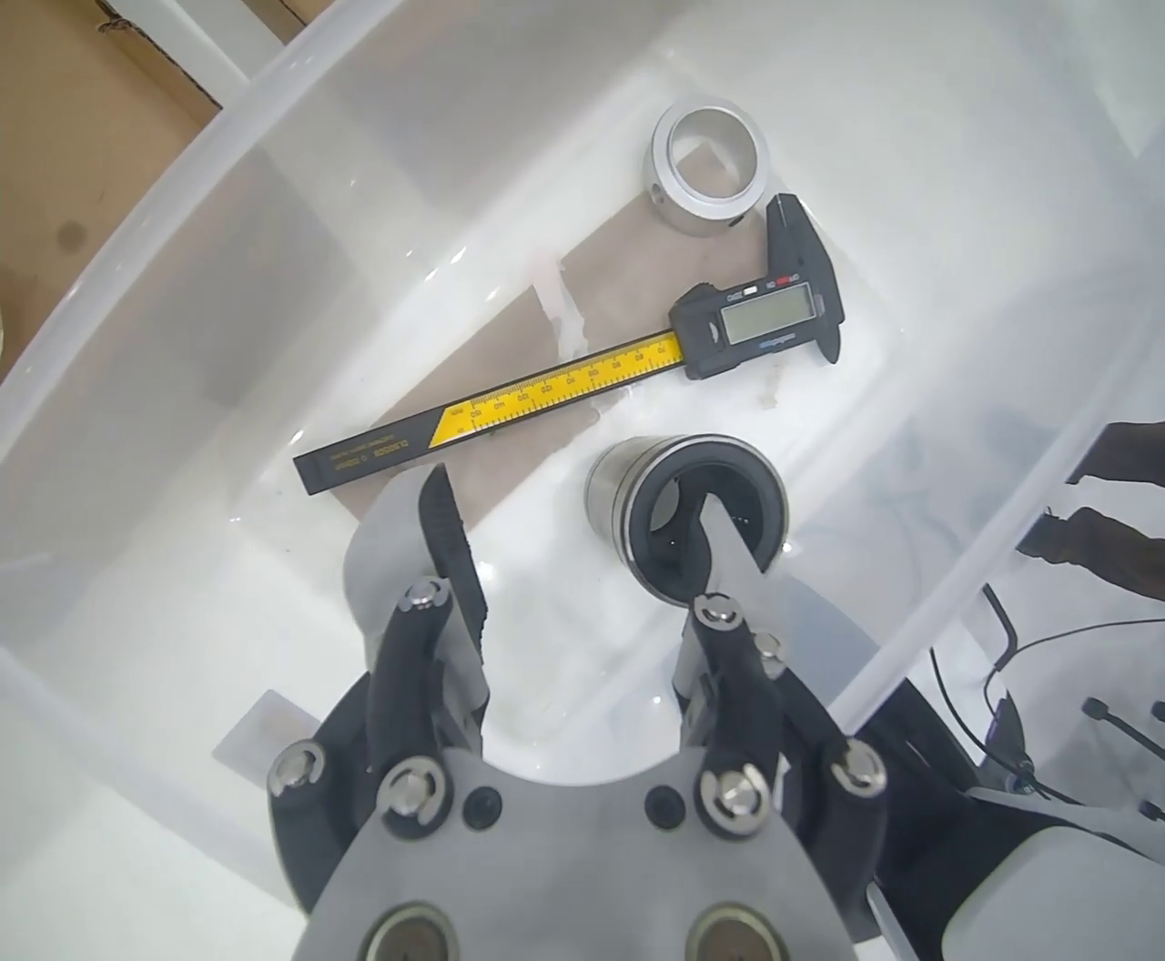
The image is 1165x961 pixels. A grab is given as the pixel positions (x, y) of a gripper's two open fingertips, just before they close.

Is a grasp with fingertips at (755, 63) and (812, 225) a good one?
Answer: No

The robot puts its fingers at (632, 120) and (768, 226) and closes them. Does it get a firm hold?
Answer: Yes

